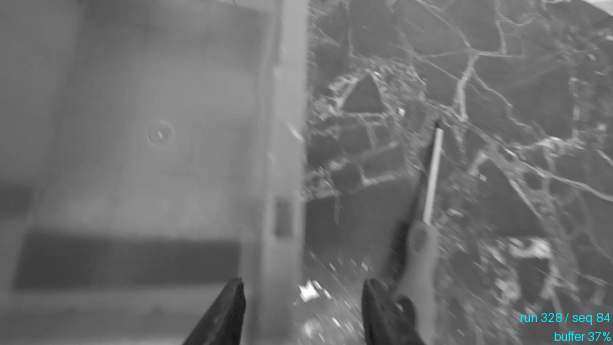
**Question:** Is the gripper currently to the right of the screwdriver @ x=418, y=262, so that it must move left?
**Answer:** no

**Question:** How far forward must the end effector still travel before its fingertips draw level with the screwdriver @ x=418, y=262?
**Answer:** 6.6 cm

